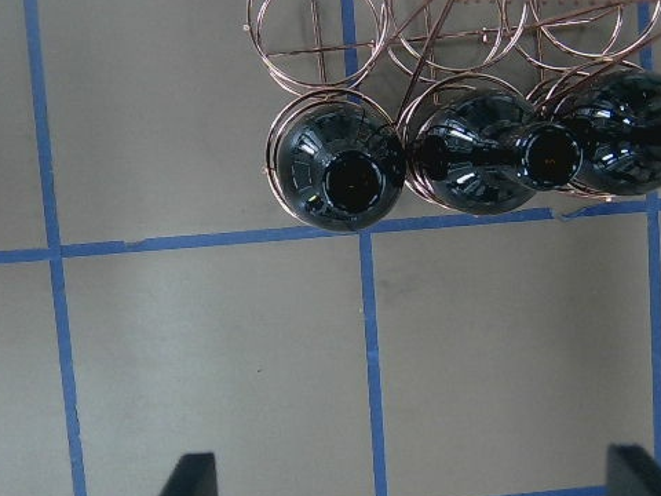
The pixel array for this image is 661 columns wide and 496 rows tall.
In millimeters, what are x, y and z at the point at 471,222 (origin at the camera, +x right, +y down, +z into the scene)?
(114, -21, 510)

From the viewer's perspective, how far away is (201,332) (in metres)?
0.521

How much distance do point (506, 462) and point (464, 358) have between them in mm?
96

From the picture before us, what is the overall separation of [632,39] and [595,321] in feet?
0.761

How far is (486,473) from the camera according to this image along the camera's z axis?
535 millimetres

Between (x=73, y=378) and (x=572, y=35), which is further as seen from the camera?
(x=73, y=378)

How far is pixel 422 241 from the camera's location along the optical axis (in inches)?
20.17

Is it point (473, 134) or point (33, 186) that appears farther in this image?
point (33, 186)

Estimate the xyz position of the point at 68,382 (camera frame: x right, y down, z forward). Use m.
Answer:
(-0.209, 0.107, 0.525)

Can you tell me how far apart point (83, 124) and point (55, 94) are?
3.1cm

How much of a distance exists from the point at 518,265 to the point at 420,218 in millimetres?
90

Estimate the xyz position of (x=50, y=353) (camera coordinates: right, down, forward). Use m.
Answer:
(-0.223, 0.084, 0.522)

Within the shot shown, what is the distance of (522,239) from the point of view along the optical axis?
51.2 centimetres

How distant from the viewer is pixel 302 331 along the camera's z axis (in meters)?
0.521

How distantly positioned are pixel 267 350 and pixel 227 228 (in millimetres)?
104

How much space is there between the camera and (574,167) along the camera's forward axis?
10.05 inches

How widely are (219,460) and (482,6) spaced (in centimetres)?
42.3

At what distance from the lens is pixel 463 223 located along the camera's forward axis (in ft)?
1.674

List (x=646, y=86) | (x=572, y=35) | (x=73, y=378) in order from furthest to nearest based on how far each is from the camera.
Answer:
1. (x=73, y=378)
2. (x=572, y=35)
3. (x=646, y=86)

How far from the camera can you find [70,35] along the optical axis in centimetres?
49.3

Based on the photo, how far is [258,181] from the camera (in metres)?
0.507

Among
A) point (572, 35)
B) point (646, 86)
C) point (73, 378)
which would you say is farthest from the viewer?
point (73, 378)

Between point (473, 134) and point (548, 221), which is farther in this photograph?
point (548, 221)
